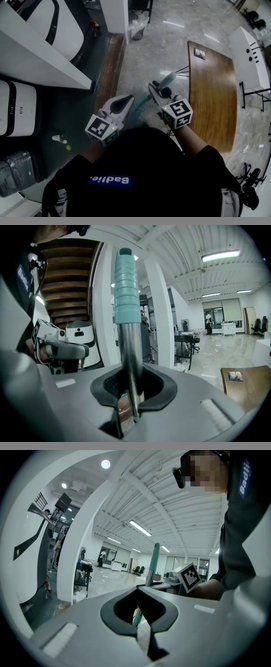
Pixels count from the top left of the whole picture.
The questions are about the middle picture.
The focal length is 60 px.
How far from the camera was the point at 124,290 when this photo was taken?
57 mm

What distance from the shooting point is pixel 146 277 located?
456.5 centimetres

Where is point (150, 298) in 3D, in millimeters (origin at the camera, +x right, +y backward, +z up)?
(1999, -7598, 4067)

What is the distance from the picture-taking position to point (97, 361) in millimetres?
1100

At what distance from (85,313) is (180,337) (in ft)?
8.857

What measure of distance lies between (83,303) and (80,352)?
2.052 metres

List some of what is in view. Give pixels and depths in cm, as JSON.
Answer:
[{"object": "mop", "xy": [127, 301], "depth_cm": 5.8}, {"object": "white column", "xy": [163, 309], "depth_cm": 94.8}]

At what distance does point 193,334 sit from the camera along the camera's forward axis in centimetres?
107.1

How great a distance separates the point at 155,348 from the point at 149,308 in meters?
6.685

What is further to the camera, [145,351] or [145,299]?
[145,299]

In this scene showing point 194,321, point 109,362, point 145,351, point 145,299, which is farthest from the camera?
point 194,321

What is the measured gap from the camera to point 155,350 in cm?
202.0

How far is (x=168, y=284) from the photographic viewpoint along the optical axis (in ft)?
16.349

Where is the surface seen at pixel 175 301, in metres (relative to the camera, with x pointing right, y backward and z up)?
(3.679, -4.947, 2.648)

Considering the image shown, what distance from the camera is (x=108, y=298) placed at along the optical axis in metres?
0.597

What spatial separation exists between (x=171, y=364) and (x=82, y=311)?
2.636m

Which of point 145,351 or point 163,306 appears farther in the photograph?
point 145,351

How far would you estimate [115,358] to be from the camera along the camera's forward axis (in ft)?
2.020
